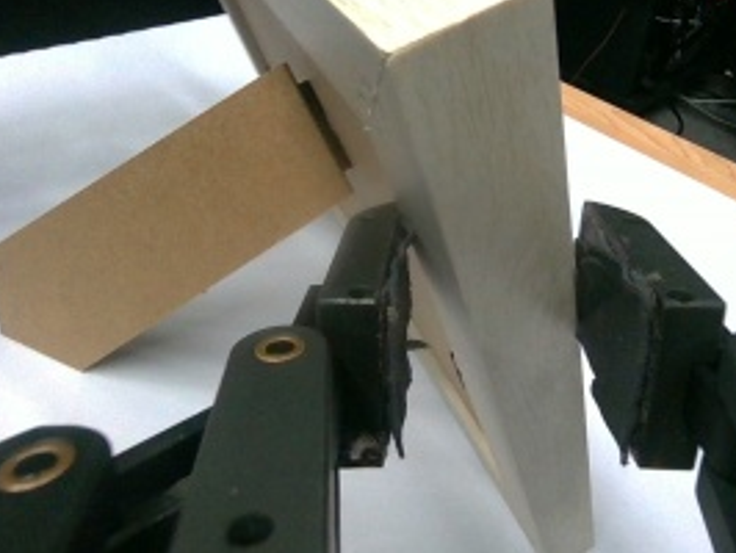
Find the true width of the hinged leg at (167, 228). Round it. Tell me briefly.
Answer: Around 2 inches, I'd say.
